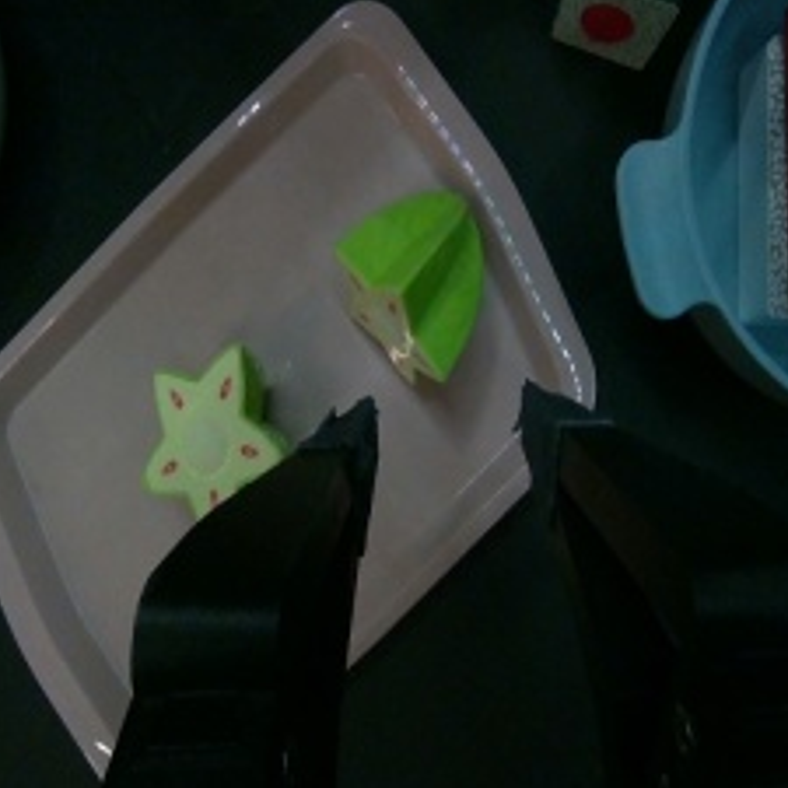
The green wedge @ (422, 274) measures 4.7 cm across.
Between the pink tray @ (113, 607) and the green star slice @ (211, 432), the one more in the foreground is the green star slice.
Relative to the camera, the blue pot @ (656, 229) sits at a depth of 15.3 cm.
